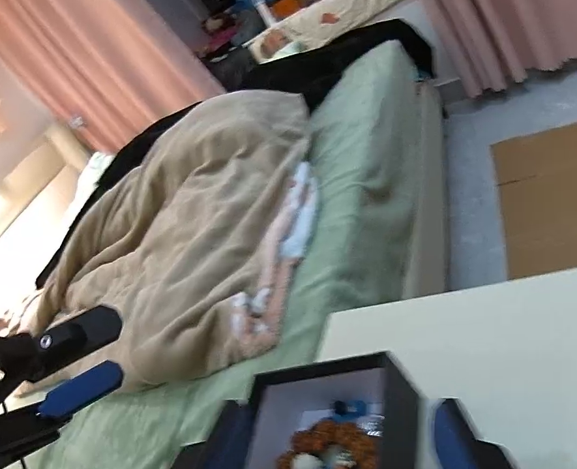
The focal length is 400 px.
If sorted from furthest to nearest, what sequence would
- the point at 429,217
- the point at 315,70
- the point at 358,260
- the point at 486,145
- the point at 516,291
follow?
the point at 486,145 > the point at 315,70 > the point at 429,217 > the point at 358,260 > the point at 516,291

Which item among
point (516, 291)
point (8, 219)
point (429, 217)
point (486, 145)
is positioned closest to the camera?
point (516, 291)

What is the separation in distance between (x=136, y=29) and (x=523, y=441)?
6.665ft

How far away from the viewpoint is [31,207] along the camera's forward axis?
1.972 meters

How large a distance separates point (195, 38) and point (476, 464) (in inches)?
106.43

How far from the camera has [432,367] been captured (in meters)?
0.254

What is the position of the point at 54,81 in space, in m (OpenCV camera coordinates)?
(-1.356, -0.936, 1.924)

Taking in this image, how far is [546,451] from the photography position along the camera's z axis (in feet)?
0.530

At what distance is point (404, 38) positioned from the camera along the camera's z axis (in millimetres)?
1132

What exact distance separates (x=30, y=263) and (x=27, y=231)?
189 mm

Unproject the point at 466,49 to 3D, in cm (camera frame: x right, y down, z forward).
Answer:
(63.4, -73.1, 130.3)

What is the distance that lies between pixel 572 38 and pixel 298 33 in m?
1.109

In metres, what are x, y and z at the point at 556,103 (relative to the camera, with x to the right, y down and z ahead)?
(0.920, -0.517, 1.152)

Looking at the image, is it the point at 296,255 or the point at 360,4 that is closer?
the point at 296,255

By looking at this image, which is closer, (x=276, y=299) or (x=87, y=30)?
(x=276, y=299)

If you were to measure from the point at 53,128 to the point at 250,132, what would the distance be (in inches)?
83.17

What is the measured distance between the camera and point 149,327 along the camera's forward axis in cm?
42.9

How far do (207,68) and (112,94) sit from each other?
1.820 ft

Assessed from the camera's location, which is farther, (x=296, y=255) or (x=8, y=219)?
(x=8, y=219)

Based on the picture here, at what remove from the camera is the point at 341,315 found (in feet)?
1.151

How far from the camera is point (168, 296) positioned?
45.5cm

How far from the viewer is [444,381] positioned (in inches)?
9.41

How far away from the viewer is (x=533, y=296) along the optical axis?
0.241 meters
